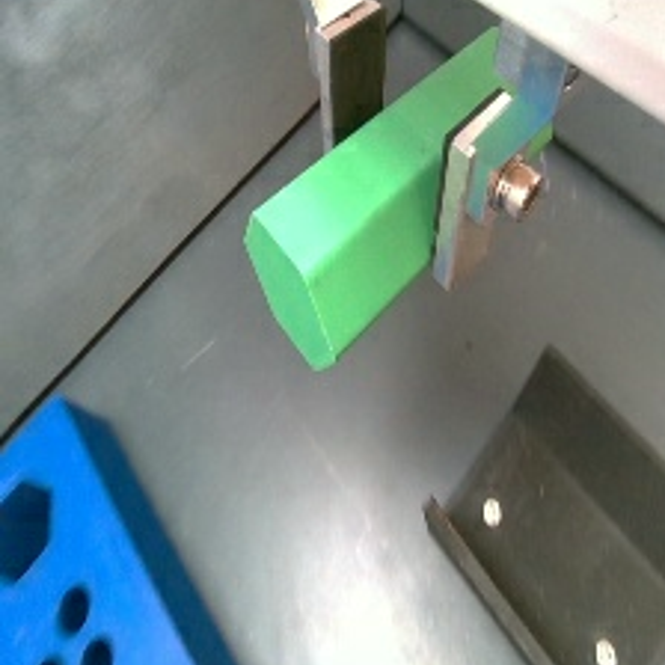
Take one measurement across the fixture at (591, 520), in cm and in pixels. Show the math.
Actual size ~ 11.0 cm
Edges: (496, 616), (658, 454)
Size in the image = sqrt((658 - 496)**2 + (616 - 454)**2) = 229 px
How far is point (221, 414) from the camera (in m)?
0.326
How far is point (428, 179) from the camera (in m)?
0.138
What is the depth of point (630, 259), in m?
0.321
